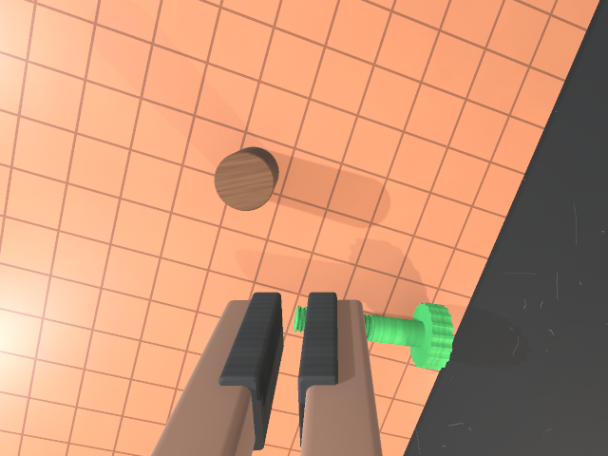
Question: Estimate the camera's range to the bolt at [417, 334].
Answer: I'd estimate 0.228 meters.

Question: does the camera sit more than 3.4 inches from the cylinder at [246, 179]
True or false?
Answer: True.

